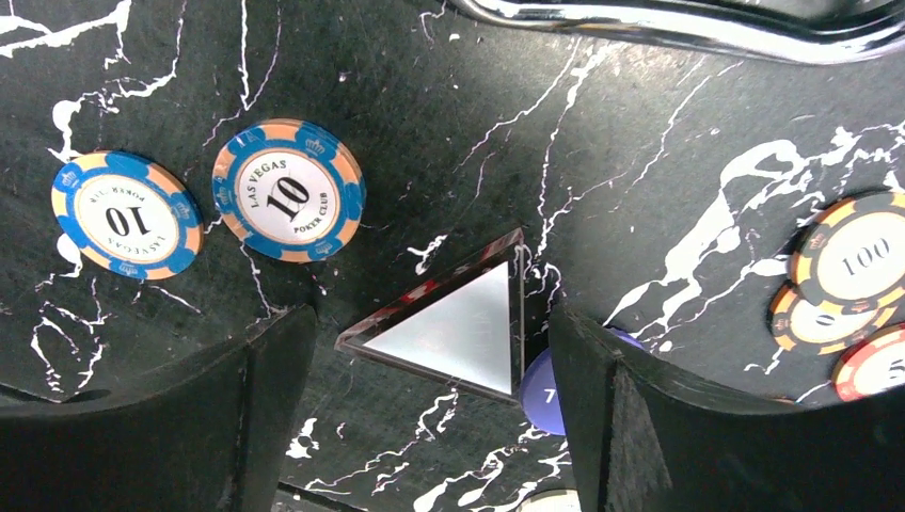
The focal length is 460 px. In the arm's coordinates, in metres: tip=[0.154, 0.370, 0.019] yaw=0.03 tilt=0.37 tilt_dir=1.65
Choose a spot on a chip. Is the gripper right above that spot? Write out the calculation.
Chip: pixel (124, 207)
Where the gripper would land: (428, 315)
Error right in the picture: about -0.085 m
Error up in the picture: about 0.038 m
Picture right, in the arm's axes = (cos(yaw), sin(yaw)) = (cos(0.03), sin(0.03)) = (1.000, 0.030)
Picture up, in the arm's axes = (-sin(yaw), cos(yaw)) = (-0.030, 1.000)
Move = error right * picture right + error up * picture up = -0.085 * (1.000, 0.030) + 0.038 * (-0.030, 1.000) = (-0.086, 0.035) m
New position = tip + move = (0.154, 0.370) + (-0.086, 0.035) = (0.068, 0.405) m
Length of the move = sqrt((-0.086)^2 + 0.035^2) = 0.093 m
Lined up (within 0.02 m)? 0.093 >= 0.02, so no
